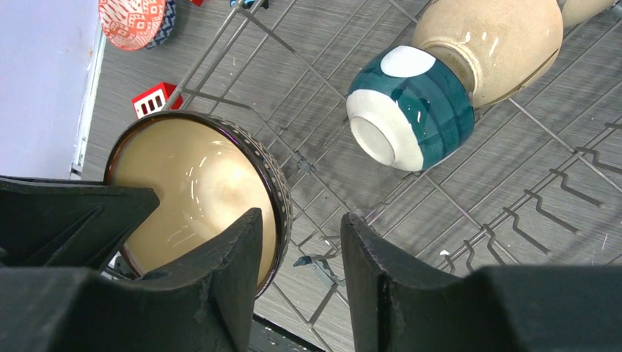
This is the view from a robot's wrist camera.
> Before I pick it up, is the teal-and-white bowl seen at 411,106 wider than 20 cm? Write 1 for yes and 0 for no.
0
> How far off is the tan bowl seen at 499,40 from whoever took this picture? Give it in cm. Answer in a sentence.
The tan bowl seen at 499,40 sits about 23.2 cm away.
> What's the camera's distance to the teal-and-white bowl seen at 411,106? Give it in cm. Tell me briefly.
Approximately 23.9 cm.
